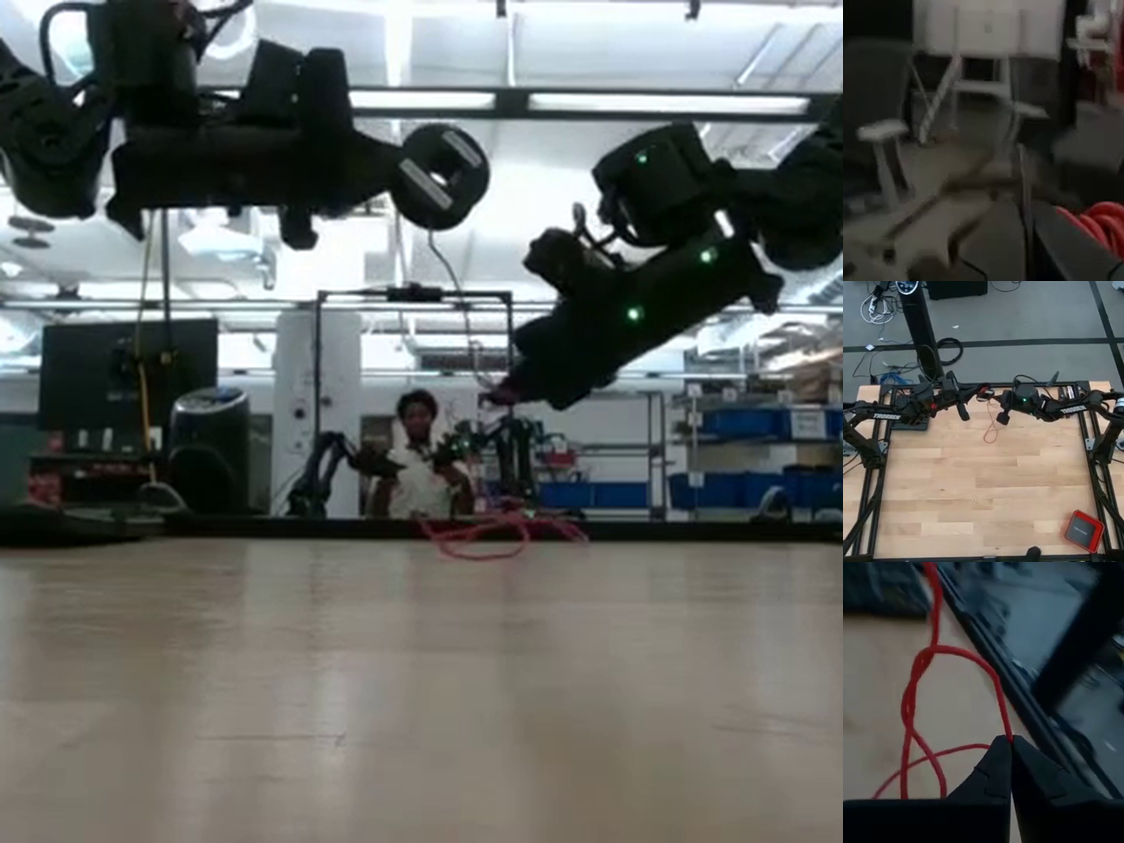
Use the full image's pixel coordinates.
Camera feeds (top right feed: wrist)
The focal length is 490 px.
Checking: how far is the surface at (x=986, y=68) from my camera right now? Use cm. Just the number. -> 525.4
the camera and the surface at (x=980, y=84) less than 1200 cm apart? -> yep
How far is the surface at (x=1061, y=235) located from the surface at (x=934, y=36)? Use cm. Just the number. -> 511.9
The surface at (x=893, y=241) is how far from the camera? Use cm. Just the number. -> 265.5
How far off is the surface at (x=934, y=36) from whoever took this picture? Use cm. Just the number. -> 505.8
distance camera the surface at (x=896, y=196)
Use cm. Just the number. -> 199.9
